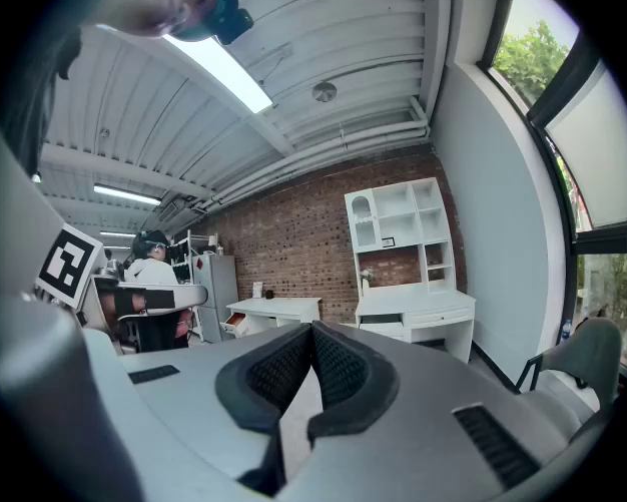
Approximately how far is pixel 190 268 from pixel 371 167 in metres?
3.11

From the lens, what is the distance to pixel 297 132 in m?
1.64

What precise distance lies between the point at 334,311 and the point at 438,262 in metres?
1.36

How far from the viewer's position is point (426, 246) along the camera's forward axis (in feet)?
4.72

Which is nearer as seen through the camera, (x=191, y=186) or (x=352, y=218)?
(x=352, y=218)

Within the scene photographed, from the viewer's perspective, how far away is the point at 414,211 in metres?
1.27

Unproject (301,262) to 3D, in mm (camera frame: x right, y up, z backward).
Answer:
(-156, -149, -2039)

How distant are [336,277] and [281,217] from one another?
1143 millimetres

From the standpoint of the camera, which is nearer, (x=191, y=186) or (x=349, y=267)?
(x=349, y=267)

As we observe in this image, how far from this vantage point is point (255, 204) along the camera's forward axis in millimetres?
2383

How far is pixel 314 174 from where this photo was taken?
1991 millimetres

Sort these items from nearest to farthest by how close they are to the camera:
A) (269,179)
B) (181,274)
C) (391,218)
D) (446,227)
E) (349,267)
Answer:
(446,227) < (391,218) < (349,267) < (269,179) < (181,274)

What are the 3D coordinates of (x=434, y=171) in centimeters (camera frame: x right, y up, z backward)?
(144.2, 93.7, -139.2)

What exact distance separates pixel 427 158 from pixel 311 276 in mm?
2105

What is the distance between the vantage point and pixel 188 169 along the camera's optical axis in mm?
1831

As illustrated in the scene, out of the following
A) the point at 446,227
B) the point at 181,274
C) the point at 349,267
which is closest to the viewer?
the point at 446,227

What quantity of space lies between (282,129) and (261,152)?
516mm

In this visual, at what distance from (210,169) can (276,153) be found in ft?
3.71

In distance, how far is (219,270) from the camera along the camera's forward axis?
2.15 meters

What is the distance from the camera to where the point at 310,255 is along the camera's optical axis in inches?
78.39

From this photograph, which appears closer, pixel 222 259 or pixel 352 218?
pixel 352 218

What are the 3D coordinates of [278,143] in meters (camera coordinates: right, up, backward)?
(-0.421, 1.292, -1.576)

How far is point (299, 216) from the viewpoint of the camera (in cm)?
206.2
